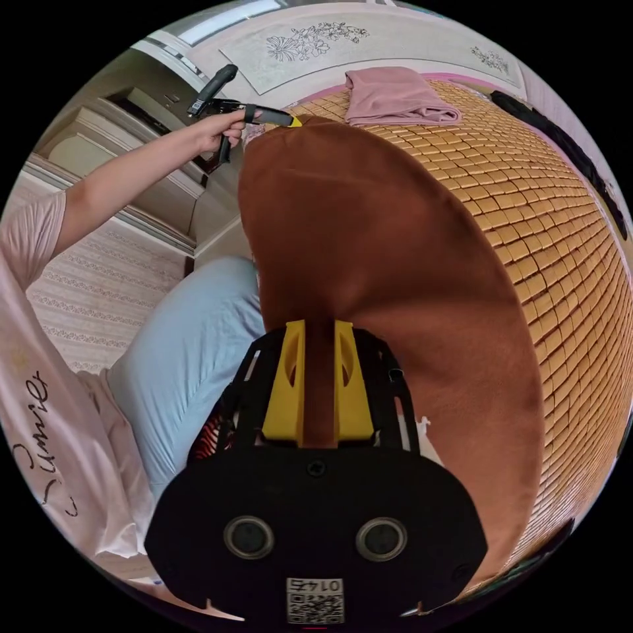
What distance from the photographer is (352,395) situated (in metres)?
0.072

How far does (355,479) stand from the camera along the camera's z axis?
0.041m

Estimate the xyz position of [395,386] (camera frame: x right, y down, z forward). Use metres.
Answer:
(0.034, 0.028, 0.075)

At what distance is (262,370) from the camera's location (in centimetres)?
8.3

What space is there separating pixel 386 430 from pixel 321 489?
31 mm

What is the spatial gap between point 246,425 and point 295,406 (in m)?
0.020

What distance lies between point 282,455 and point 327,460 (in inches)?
0.53

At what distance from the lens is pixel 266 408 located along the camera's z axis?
0.068 m

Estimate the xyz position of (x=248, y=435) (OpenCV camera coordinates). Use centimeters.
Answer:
(-2.5, 4.0, 5.7)

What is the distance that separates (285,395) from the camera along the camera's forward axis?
0.237ft

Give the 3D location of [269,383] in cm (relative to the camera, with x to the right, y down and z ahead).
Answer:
(-2.2, 2.6, 7.7)

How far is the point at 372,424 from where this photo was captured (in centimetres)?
6.2

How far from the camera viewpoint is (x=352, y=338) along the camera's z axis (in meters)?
0.101

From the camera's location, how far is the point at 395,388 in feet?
0.244

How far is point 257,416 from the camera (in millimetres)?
63

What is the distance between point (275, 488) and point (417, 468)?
1.64 inches

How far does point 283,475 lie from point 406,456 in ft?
0.123
